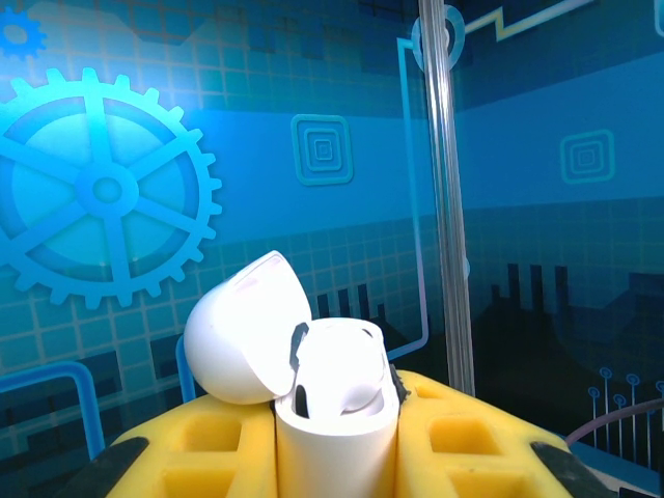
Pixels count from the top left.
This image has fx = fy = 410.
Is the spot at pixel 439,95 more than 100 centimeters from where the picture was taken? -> no
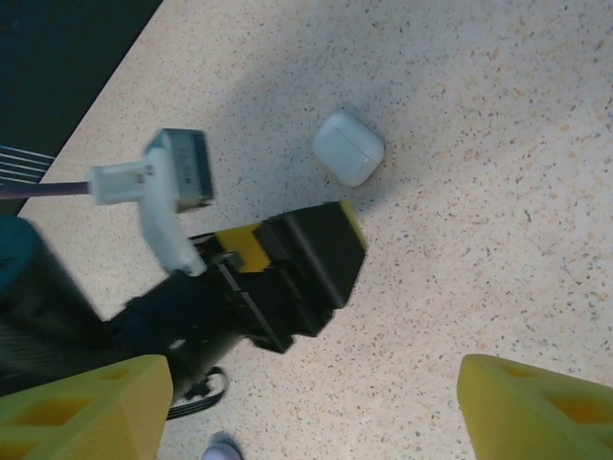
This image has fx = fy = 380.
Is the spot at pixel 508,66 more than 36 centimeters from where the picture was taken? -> no
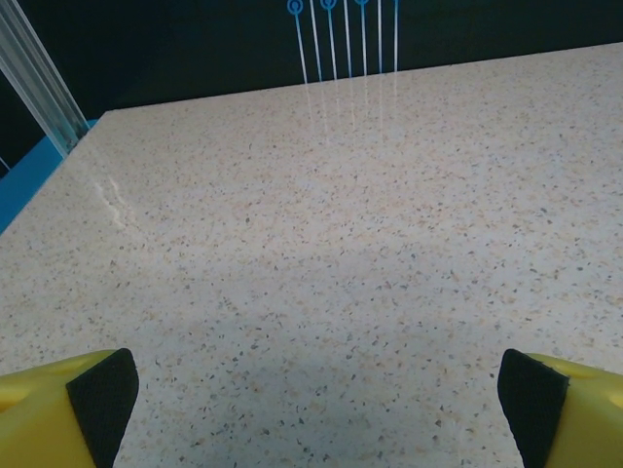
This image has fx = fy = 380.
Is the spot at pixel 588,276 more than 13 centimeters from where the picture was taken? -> yes
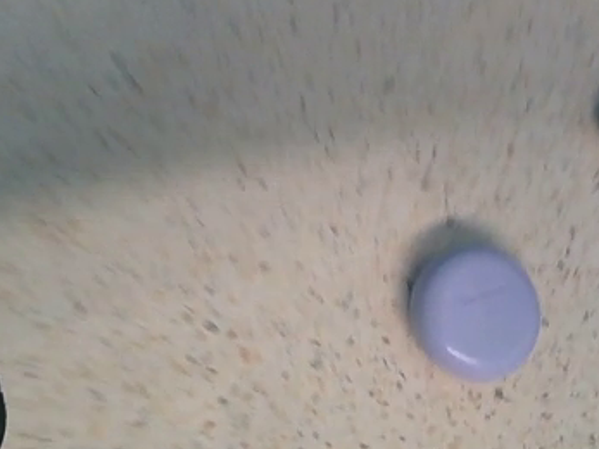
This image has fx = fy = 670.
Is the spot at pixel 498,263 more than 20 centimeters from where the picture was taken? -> yes
